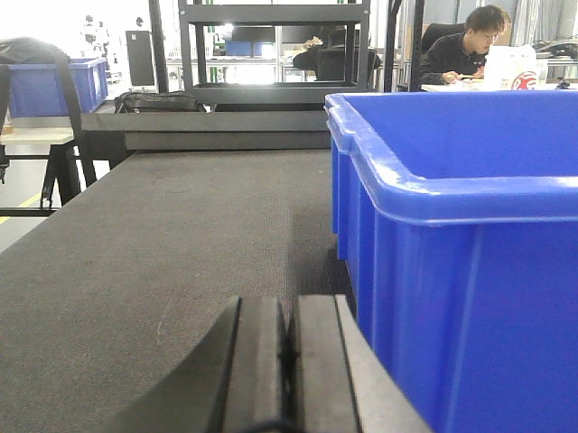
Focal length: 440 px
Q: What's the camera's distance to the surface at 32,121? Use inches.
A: around 51.2 in
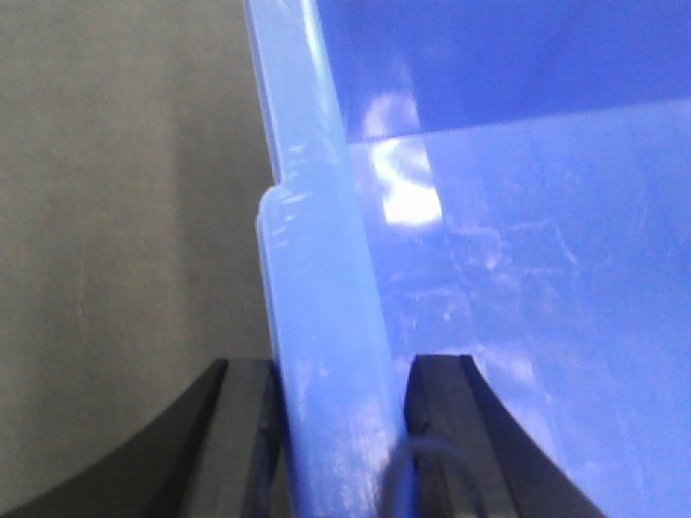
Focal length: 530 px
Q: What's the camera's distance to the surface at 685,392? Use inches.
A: around 10.5 in
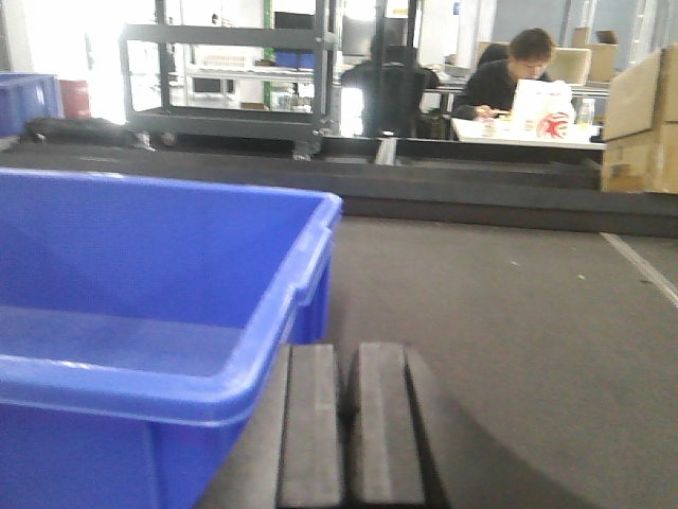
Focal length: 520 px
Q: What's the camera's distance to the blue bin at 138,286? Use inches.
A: around 24.1 in
